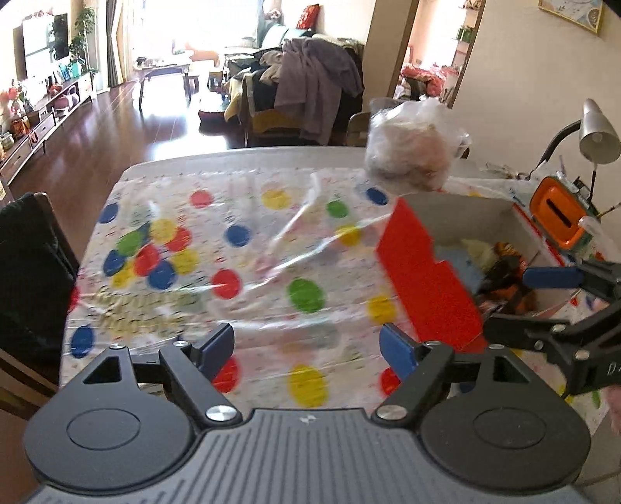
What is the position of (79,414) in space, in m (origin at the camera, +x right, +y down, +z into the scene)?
(-0.055, 0.038, 0.047)

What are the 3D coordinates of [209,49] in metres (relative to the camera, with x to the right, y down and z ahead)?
(-1.447, -3.104, 3.313)

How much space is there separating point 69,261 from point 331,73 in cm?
181.1

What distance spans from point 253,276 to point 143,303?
5.89 inches

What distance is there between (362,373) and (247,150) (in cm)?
50.9

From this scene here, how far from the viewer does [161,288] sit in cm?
34.1

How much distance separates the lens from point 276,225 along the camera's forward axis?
450 mm

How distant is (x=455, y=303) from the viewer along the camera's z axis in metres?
0.275

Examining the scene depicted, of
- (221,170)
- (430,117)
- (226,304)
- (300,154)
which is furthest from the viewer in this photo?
(300,154)

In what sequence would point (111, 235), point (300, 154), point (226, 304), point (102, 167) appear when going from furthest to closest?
point (102, 167)
point (300, 154)
point (111, 235)
point (226, 304)

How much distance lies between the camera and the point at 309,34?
2.294m

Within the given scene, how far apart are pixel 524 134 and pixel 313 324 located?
1.146 meters

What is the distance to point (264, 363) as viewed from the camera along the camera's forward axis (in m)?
0.301

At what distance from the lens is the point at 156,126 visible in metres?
2.332

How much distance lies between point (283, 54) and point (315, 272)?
1.833 metres

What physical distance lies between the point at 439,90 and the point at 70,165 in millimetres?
4006

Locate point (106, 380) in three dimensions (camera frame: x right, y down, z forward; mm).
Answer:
(-66, 40, 73)

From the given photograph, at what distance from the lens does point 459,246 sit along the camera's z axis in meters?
0.460

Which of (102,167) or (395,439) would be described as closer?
(395,439)

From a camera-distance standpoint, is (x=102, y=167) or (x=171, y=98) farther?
(x=171, y=98)

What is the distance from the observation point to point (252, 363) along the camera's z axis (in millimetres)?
299

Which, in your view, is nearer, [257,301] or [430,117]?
[257,301]

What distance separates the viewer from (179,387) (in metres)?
0.070
